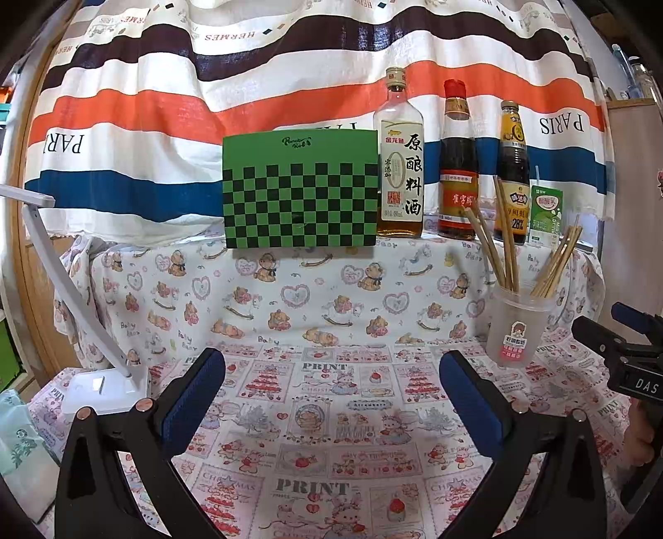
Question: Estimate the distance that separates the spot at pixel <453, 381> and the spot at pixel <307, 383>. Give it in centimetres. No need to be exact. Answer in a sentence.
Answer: That's roughly 21 centimeters.

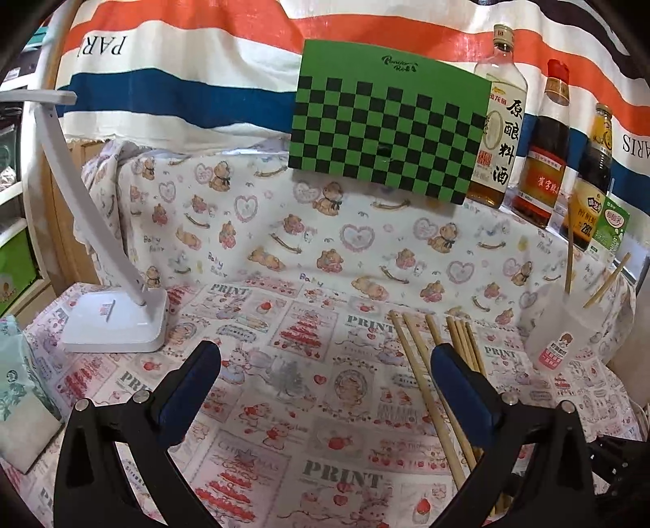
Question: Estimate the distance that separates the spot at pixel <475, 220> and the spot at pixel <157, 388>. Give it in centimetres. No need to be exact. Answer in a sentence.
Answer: That's roughly 30 centimeters.

